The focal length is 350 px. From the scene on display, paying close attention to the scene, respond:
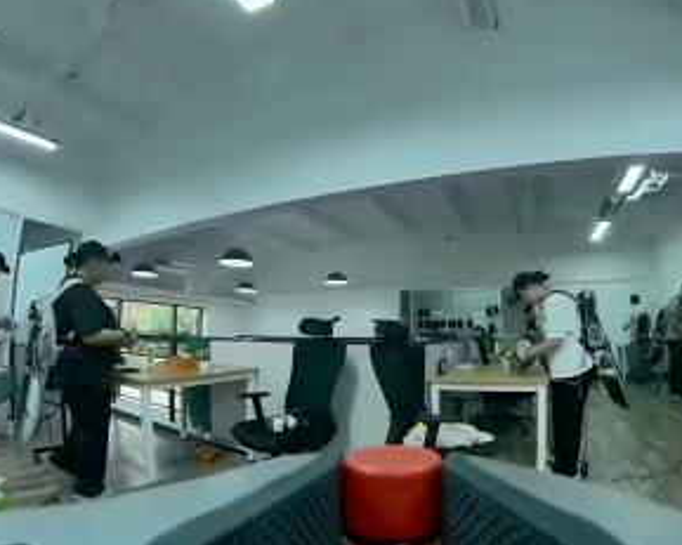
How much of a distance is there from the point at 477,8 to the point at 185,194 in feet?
10.603

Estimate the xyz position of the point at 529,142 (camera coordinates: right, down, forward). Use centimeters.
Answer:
(121.1, -86.9, 205.4)

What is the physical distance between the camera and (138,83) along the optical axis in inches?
135.78

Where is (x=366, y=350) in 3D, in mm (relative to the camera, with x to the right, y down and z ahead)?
(164, 514, 2311)

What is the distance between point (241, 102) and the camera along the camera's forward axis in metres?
3.440

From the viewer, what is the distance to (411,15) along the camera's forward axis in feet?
8.110

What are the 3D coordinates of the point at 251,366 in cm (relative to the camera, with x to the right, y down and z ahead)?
(-70.9, 72.9, 274.0)

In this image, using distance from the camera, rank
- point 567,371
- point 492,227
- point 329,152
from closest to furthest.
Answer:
point 567,371 < point 329,152 < point 492,227

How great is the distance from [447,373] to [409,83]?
2268 millimetres

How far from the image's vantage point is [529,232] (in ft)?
15.804

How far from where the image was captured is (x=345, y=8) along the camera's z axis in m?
2.475

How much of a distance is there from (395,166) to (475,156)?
58.3 cm

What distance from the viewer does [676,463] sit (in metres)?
1.734

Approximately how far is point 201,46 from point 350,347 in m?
2.998

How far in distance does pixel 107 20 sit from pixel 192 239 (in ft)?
14.430

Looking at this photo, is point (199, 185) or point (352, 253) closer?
point (199, 185)

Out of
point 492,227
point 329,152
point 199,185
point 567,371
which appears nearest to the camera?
point 567,371

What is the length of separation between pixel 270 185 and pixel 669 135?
303.1cm

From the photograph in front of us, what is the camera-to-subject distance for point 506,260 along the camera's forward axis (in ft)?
16.088

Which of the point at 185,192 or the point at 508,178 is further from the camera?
the point at 185,192

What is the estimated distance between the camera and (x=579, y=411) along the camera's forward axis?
1917mm

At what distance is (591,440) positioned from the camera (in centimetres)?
264.3

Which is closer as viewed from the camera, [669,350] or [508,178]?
[508,178]
